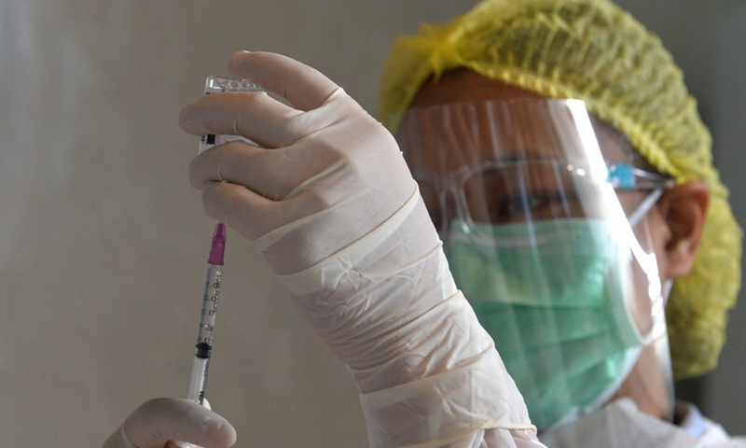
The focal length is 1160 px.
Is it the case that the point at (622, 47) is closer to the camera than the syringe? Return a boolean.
False
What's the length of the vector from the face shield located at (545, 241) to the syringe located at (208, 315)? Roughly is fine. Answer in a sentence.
It's about 282 millimetres.
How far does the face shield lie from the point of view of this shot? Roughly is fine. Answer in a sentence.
It's about 786 millimetres away.
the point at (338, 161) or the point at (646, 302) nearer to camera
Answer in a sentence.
The nearer one is the point at (338, 161).
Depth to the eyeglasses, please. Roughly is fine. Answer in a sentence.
It's roughly 792 millimetres from the lens.
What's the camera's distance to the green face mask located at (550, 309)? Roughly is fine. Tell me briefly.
787 millimetres.
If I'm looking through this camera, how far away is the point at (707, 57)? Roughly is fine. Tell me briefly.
Roughly 1071 millimetres.
